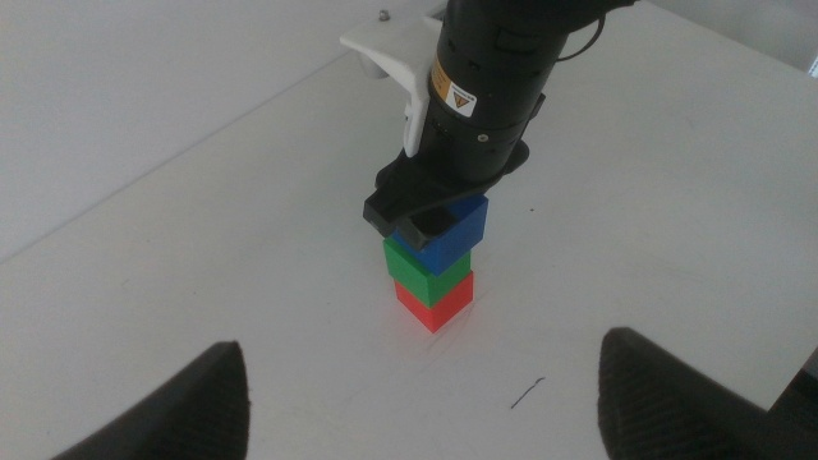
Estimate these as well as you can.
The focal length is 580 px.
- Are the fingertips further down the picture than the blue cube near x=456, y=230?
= yes
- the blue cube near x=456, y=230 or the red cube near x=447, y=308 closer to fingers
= blue cube
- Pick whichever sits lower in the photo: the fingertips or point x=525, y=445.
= point x=525, y=445
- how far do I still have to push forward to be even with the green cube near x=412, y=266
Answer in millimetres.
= 304
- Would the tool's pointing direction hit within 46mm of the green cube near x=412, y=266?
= no
